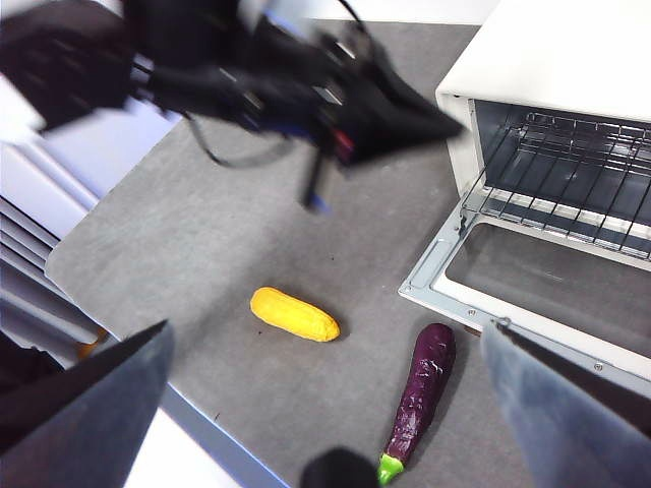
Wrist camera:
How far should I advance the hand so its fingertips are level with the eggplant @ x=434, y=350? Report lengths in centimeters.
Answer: approx. 28.4 centimeters
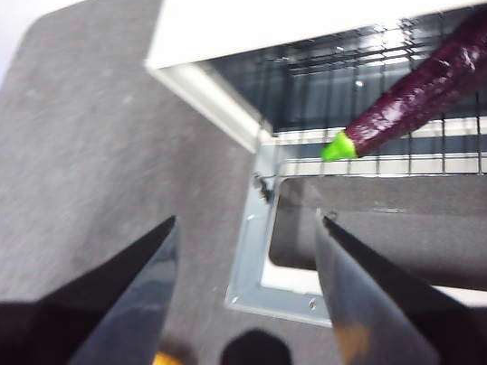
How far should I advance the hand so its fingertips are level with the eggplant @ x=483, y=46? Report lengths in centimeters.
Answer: approx. 16.0 centimeters
